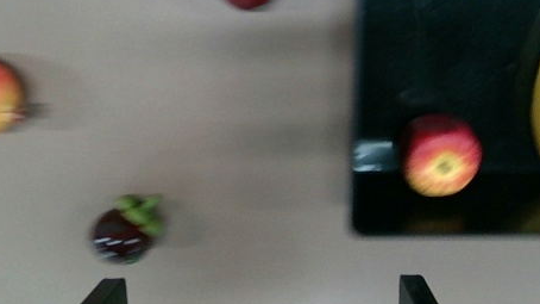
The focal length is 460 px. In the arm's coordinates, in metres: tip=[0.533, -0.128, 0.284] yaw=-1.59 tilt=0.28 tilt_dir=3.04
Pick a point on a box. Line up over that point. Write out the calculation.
Box: at (470, 13)
Going straight down, the gripper lands at: (290, 66)
Gap right in the image ≈ 0.164 m
Gap up in the image ≈ 0.048 m
Image right, in the arm's axes = (cos(yaw), sin(yaw)) = (cos(-1.59), sin(-1.59)) = (-0.019, -1.000)
Image up, in the arm's axes = (-sin(yaw), cos(yaw)) = (1.000, -0.019)
Move = gap right × image right + gap up × image up = 0.164 × (-0.019, -1.000) + 0.048 × (1.000, -0.019) = (0.045, -0.165) m
New position = tip + move = (0.533, -0.128) + (0.045, -0.165) = (0.578, -0.293) m
Distance to move = √(0.045² + (-0.165)²) = 0.171 m
Lined up before the move (within 0.02 m)? 0.171 ≥ 0.02, so no
